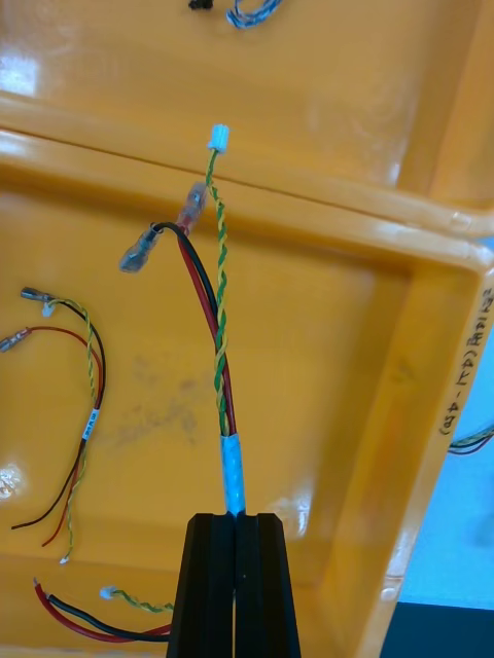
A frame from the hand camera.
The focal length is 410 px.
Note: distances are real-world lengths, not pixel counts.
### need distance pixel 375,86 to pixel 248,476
My estimate is 11.0 inches.

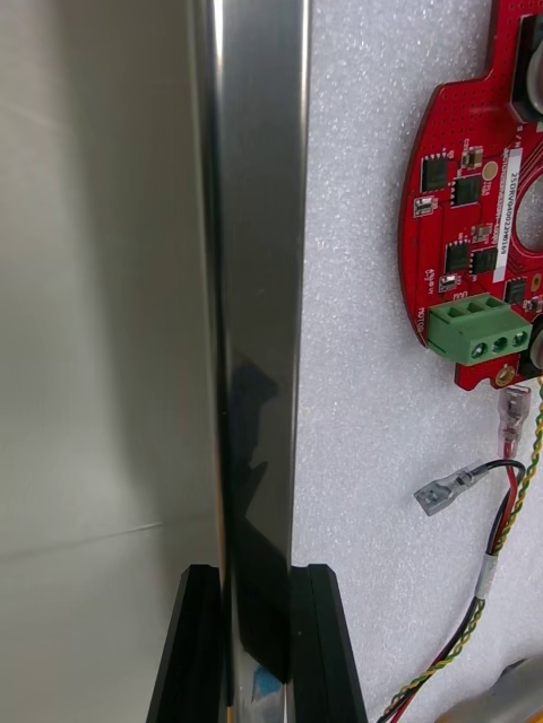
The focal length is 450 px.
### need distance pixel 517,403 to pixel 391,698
My estimate is 7.8 inches.

